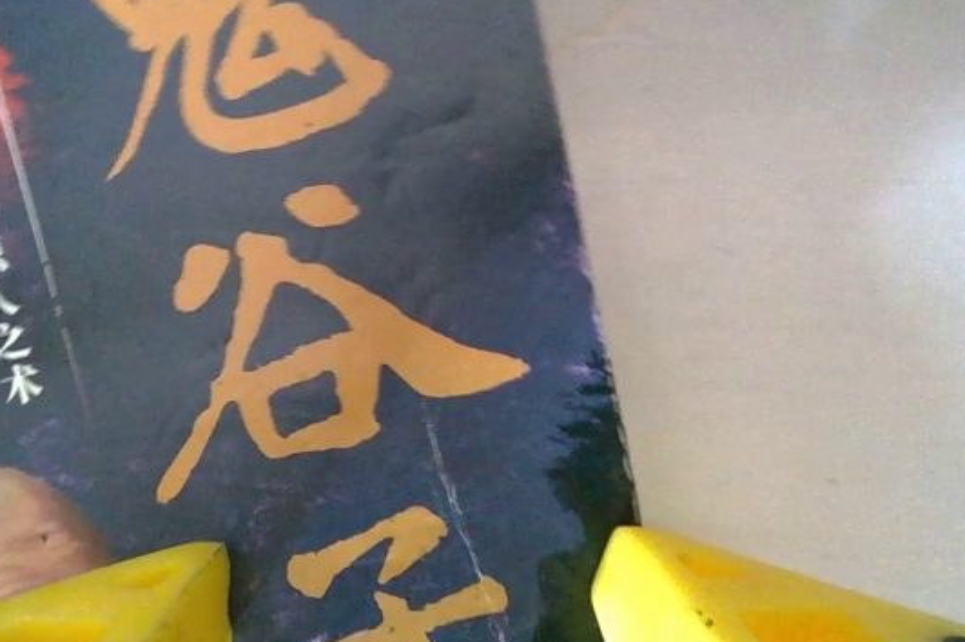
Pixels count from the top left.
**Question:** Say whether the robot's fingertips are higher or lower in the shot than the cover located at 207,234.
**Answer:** Lower.

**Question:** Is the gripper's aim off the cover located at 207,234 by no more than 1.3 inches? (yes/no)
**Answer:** No.

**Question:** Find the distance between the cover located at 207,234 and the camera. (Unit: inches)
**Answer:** Around 3.6 inches.

